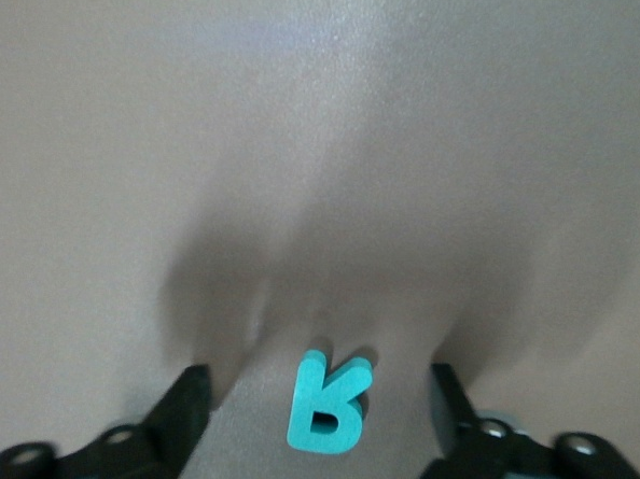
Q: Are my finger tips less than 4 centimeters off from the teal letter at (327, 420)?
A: Yes
